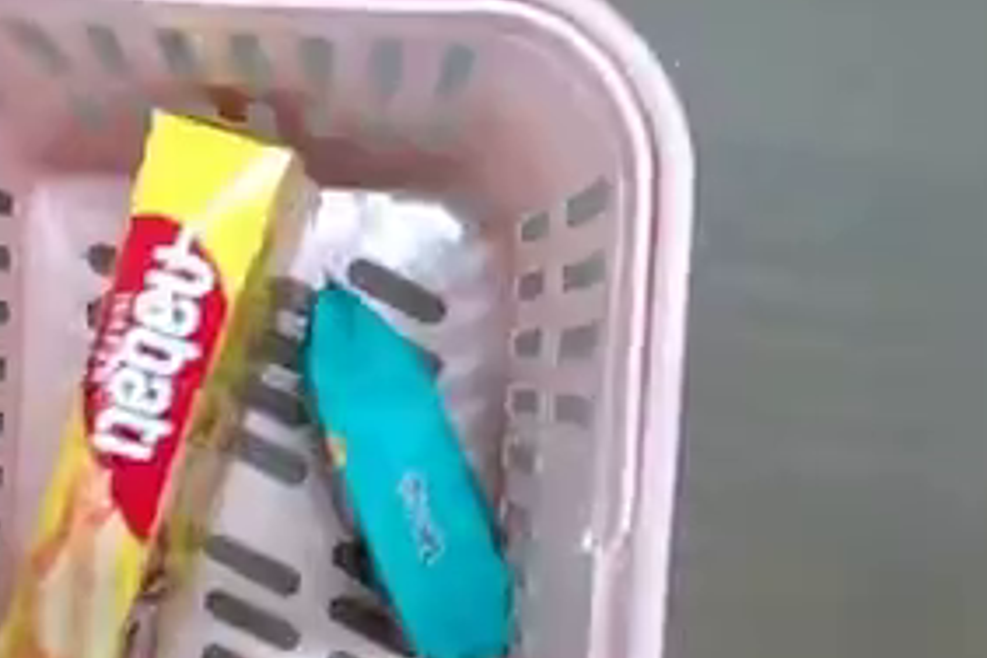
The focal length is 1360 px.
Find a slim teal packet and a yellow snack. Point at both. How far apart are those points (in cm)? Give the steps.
Slim teal packet: pixel (411, 491), depth ≈ 40.0 cm
Yellow snack: pixel (215, 211), depth ≈ 34.5 cm
Offset in the image plane ≈ 8.9 cm
Depth offset = 40.0 - 34.5 = 5.5 cm
Distance = √(offset in the image plane² + depth offset²) = √(8.9² + 5.5²) = 10.5 cm
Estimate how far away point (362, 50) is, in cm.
31.6
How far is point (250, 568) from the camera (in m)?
0.447
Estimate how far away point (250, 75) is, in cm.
34.2
